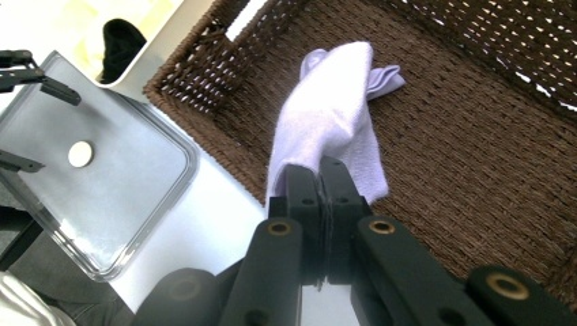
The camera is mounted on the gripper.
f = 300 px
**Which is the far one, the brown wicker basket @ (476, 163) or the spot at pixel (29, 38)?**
the spot at pixel (29, 38)

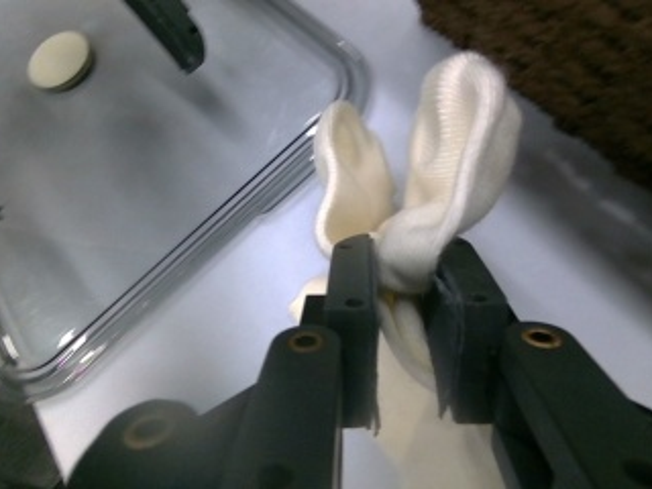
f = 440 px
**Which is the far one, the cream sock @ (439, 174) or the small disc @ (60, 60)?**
the small disc

